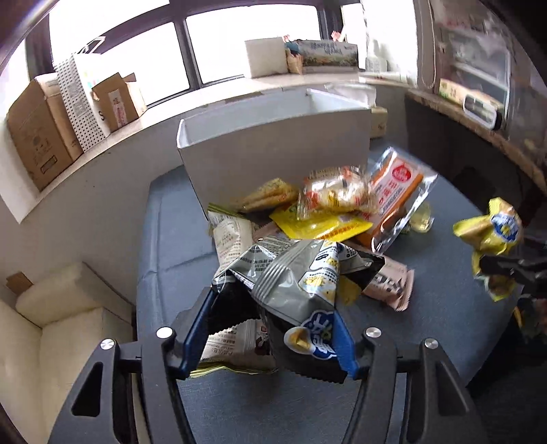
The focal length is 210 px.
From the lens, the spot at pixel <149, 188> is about 43 cm away.
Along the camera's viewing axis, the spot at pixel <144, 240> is 31 cm out.
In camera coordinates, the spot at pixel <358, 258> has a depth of 13 cm.
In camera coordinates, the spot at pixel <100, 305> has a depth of 53 cm.
